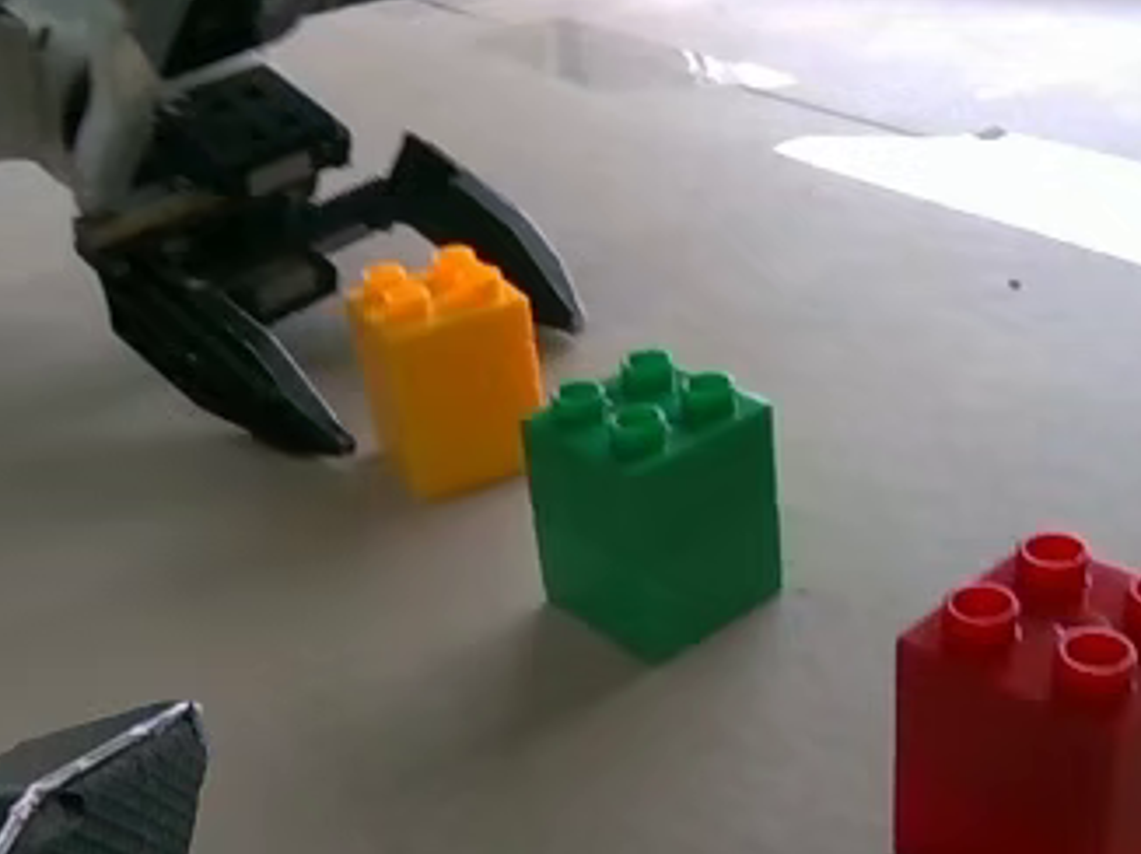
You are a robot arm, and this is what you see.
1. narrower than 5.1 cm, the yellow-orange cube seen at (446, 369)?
Yes
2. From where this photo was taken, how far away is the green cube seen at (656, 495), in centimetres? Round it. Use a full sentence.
The z-distance from the camera to the green cube seen at (656, 495) is 22 cm.
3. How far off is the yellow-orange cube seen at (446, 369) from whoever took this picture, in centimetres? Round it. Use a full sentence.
The yellow-orange cube seen at (446, 369) has a depth from the camera of 27 cm.
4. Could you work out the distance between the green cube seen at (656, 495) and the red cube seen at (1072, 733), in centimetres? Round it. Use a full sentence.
A straight line from the green cube seen at (656, 495) to the red cube seen at (1072, 733) would be 8 cm long.
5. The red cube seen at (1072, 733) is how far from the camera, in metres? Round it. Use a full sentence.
The red cube seen at (1072, 733) lies at roughly 0.15 m from the camera.
